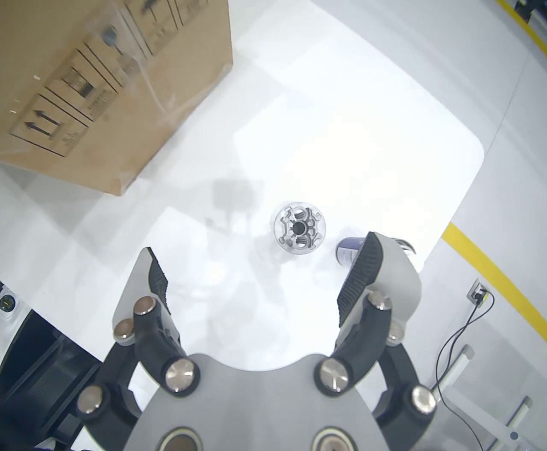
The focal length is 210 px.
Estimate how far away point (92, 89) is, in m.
0.140
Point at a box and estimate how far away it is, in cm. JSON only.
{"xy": [107, 81], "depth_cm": 14.5}
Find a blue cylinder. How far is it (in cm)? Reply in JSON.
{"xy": [347, 252], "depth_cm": 26.2}
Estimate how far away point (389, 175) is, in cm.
29.9
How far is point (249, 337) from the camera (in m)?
0.284
